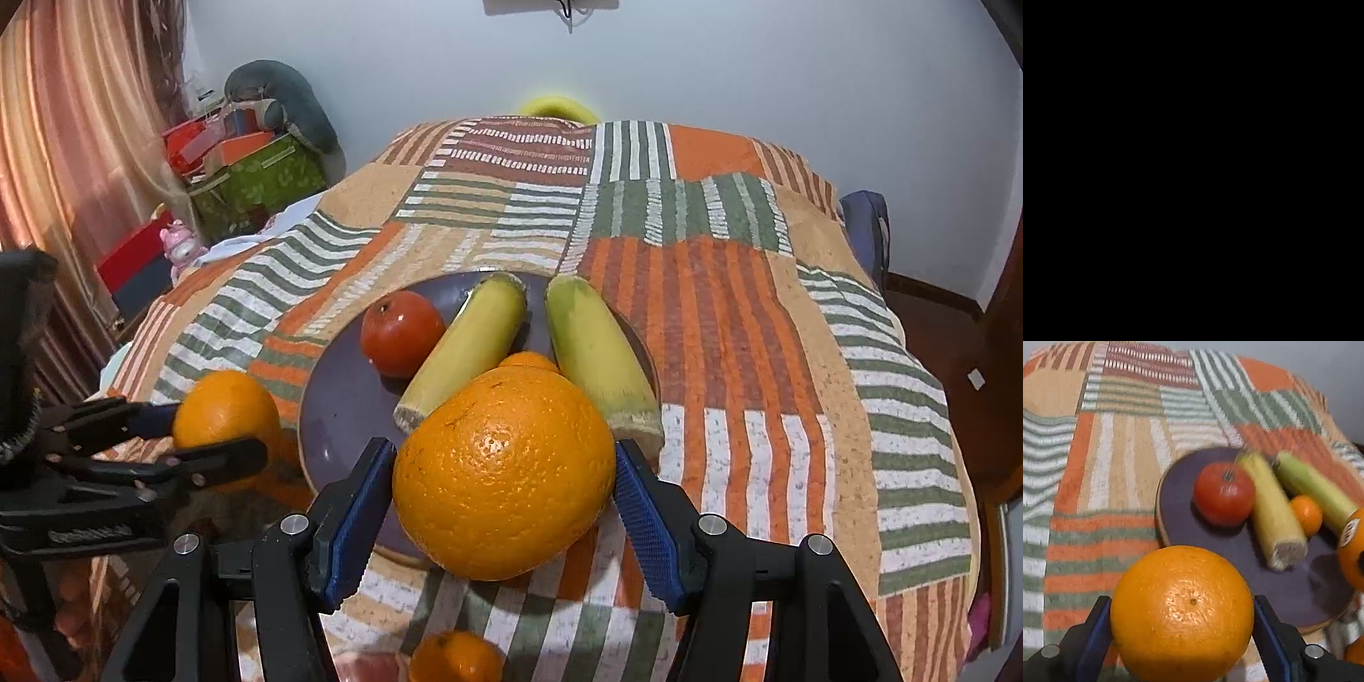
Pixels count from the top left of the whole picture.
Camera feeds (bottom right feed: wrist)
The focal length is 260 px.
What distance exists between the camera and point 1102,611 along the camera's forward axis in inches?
3.77

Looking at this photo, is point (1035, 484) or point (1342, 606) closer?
point (1342, 606)

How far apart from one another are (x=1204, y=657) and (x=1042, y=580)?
12.3 centimetres

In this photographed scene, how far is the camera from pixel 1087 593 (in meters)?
0.151

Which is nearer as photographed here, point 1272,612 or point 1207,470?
point 1272,612

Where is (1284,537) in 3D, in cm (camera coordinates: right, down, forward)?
(6.5, 1.8, 17.5)

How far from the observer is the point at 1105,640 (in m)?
0.091

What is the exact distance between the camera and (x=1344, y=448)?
1.393 ft

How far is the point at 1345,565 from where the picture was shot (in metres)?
0.151

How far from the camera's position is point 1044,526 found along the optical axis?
16.9cm

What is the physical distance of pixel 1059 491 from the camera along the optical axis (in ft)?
0.643

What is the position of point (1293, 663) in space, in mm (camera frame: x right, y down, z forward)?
(32, 47, 67)

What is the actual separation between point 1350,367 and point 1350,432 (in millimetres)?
589

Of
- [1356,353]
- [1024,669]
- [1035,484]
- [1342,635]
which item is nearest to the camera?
[1024,669]

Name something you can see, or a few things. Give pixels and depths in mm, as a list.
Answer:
- tomato (1223, 493): 180 mm
- dark plate (1179, 516): 192 mm
- small orange (1306, 515): 207 mm

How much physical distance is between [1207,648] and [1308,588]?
139mm

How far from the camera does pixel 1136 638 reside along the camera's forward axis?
8.4 cm

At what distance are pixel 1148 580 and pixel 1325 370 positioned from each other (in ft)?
5.616
